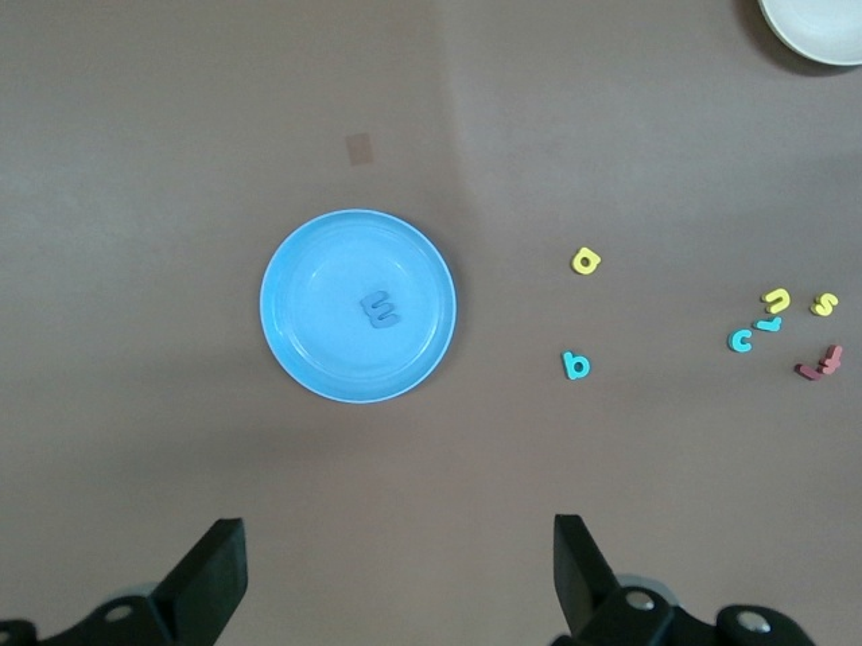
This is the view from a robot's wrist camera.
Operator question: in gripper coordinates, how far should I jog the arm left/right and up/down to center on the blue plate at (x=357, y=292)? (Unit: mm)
Left 71 mm, up 66 mm
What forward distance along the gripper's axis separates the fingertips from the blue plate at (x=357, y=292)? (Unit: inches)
15.3 in
